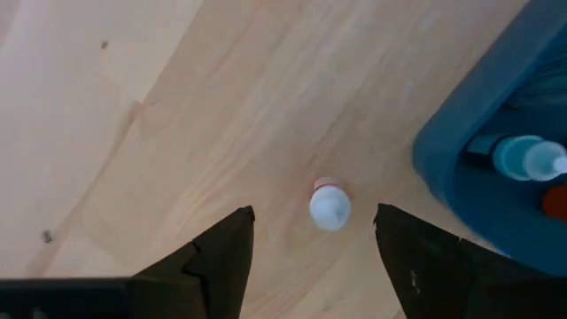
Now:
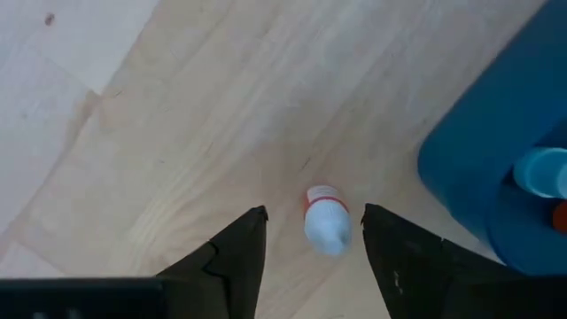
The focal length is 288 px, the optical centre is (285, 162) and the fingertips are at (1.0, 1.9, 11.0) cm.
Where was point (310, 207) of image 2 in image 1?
[314, 193]
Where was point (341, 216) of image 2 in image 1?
[339, 197]
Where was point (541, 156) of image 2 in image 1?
[513, 143]
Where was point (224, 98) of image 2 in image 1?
[243, 104]
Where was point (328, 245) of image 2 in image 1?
[328, 220]
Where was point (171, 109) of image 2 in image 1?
[200, 114]
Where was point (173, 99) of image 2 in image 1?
[201, 105]
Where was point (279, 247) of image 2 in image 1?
[291, 232]
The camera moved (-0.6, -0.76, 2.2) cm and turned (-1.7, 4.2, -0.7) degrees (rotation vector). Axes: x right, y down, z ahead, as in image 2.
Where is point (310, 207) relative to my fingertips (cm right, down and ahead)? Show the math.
Same point in image 1: (314, 193)
Lens distortion: small
With the camera's turn undone = (314, 193) rotated by (1.7, -4.2, 0.7) degrees = (292, 184)
Shift in y = 184 - 207 = -23 px
Pixels from centre = 184 - 162 = 22 px
Depth = (focal length * move down - pixels from centre * move ahead) / shift = (288 * (-0.76) - 22 * 2.2) / (-23) = (-218.88 - 48.4) / (-23) = -267.28 / (-23) = 11.6 cm
Right of the camera = (x - centre x) * depth / focal length = (310 - 285) * 11.6 / 288 = 1.0 cm
Down from the camera = (y - centre y) * depth / focal length = (207 - 162) * 11.6 / 288 = 1.8 cm
From the fingertips = (right, down, depth) - fingertips = (1.0, 1.8, 11.6) - (1.0, 1.9, 11.0) = (0.0, -0.1, 0.6) cm
If I closed now, would that point be between the fingertips? maybe
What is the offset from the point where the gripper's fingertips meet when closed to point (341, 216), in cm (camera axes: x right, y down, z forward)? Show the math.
Same point in image 1: (339, 197)
Lens distortion: small
With the camera's turn undone = (339, 197) rotated by (1.7, -4.2, 0.7) degrees = (317, 189)
Shift in y = 189 - 216 = -27 px
Pixels from centre = 189 - 162 = 27 px
Depth = (focal length * move down - pixels from centre * move ahead) / shift = (288 * (-0.76) - 27 * 2.2) / (-27) = (-218.88 - 59.4) / (-27) = -278.28 / (-27) = 10.3 cm
Right of the camera = (x - centre x) * depth / focal length = (341 - 285) * 10.3 / 288 = 2.0 cm
Down from the camera = (y - centre y) * depth / focal length = (216 - 162) * 10.3 / 288 = 1.9 cm
From the fingertips = (right, down, depth) - fingertips = (2.0, 1.9, 10.3) - (1.0, 1.9, 11.0) = (1.0, 0.0, -0.7) cm
If I closed now, would that point be between the fingertips? yes
